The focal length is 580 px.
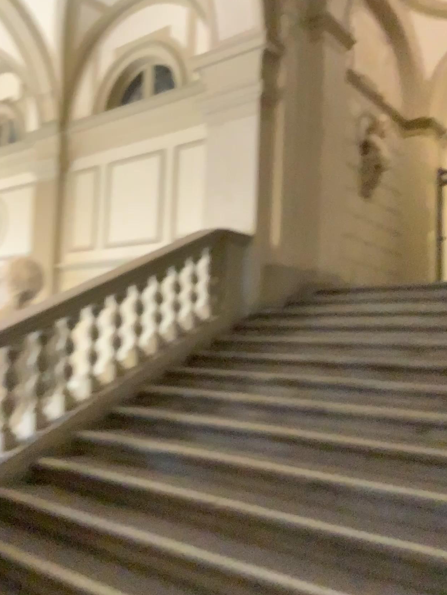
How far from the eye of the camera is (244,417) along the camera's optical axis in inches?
153

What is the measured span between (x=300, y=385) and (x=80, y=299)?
1.79 metres

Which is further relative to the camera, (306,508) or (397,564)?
(306,508)

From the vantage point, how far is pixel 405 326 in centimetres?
483

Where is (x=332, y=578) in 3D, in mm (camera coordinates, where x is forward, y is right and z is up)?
(2359, 444, -1141)

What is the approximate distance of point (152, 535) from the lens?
9.30ft

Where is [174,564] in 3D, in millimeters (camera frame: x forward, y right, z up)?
(2657, -225, -1226)

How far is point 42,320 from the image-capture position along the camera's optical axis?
4.19 metres

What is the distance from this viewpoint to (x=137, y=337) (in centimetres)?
494

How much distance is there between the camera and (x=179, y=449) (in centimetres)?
357

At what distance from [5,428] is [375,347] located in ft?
9.04

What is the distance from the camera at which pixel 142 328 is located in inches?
196

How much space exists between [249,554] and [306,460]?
82cm

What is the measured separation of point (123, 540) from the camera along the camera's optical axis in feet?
9.46

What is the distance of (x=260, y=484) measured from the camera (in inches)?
123

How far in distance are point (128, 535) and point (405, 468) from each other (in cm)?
143

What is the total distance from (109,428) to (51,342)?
0.76m

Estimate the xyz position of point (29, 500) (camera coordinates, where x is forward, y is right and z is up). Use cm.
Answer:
(331, -111, -116)

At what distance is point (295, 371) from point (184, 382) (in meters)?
0.94
